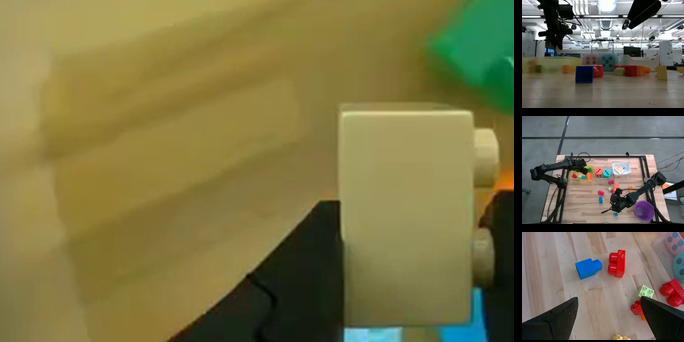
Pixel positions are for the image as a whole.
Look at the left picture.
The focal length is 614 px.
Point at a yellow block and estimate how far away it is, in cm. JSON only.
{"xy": [406, 214], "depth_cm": 8.8}
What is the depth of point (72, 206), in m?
0.230
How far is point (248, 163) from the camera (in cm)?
22.7
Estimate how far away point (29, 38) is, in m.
0.234
